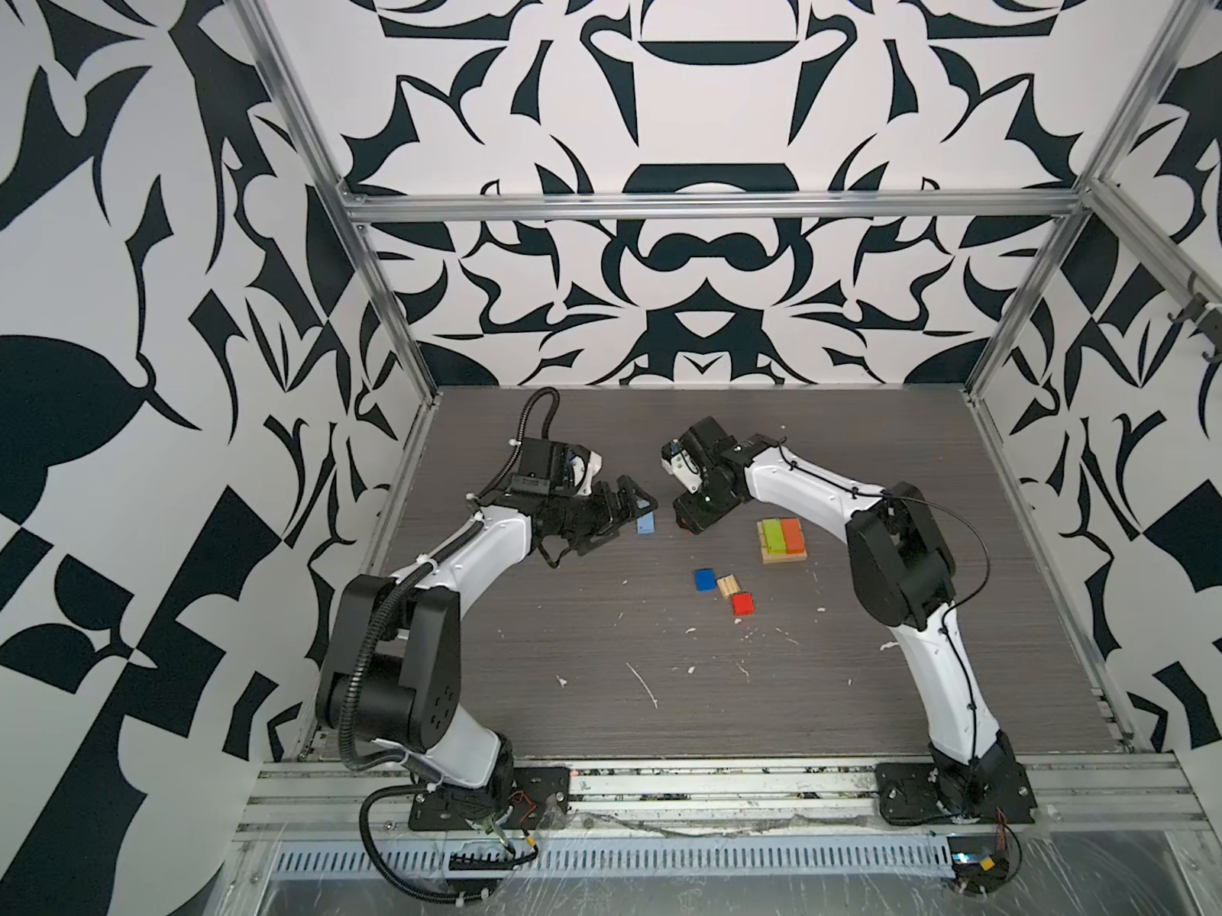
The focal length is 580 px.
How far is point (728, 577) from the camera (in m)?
0.944
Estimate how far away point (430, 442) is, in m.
1.196
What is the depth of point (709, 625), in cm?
90.4
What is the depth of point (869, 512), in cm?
60.5
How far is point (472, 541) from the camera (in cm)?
57.0
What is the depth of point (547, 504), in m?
0.700
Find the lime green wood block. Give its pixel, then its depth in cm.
(772, 527), 99.2 cm
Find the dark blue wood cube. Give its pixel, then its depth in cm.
(706, 580), 94.3 cm
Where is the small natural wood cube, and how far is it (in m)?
(728, 585), 0.935 m
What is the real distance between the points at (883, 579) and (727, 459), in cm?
25.4
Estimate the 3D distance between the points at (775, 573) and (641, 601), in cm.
22.5
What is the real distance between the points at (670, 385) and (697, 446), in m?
0.462
